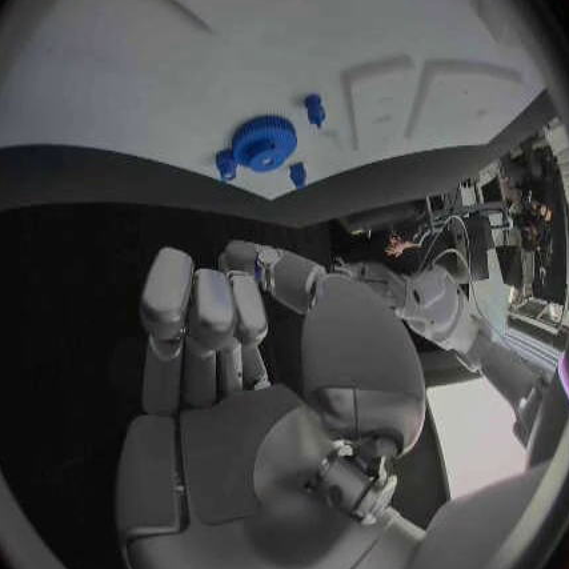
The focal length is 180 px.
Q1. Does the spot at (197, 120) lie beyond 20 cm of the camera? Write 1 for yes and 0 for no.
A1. 0

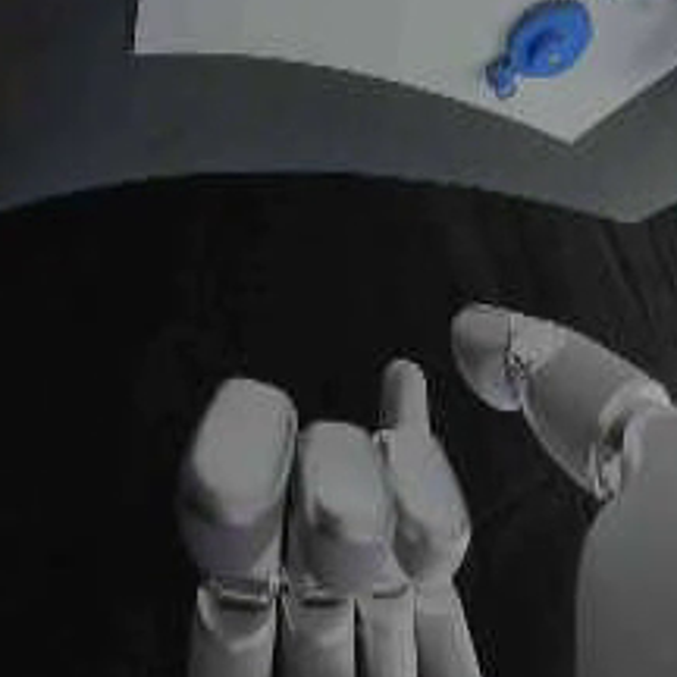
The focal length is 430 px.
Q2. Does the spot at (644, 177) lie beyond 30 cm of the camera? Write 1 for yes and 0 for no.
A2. 1

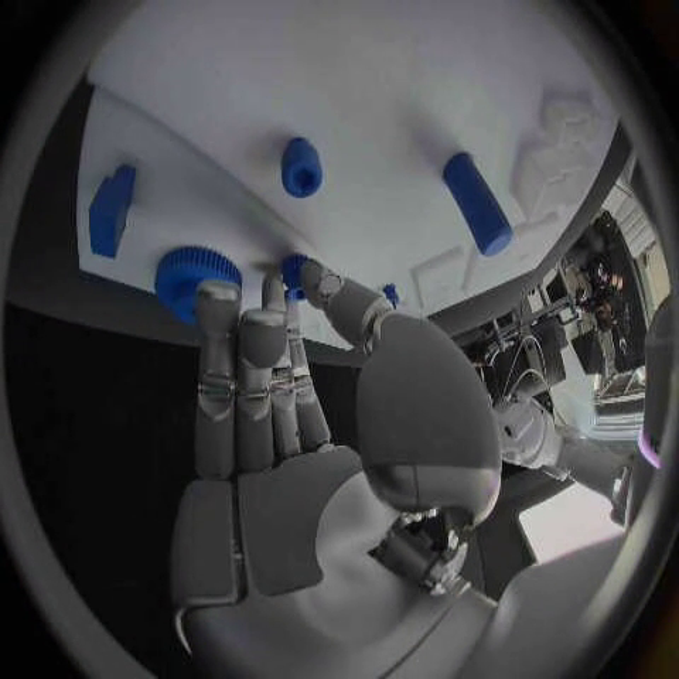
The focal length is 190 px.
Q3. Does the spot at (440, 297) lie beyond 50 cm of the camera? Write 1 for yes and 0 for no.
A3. 0

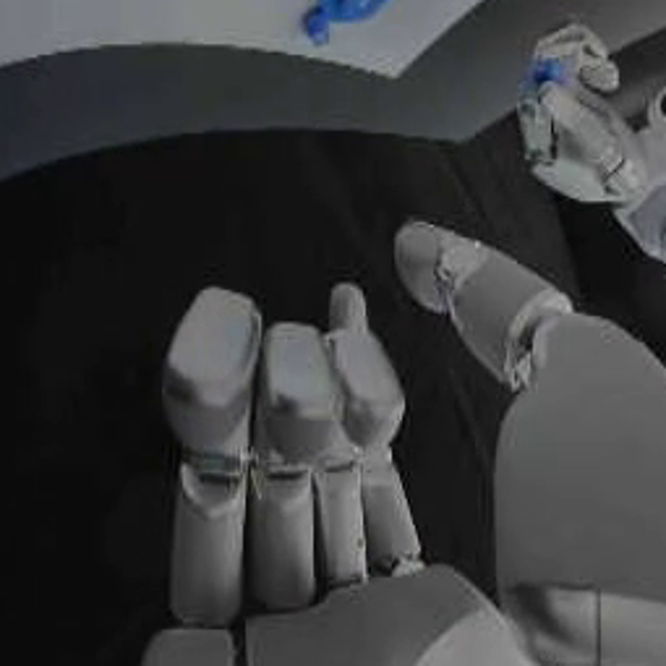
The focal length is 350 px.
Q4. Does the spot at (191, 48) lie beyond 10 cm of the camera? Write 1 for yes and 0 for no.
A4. 1

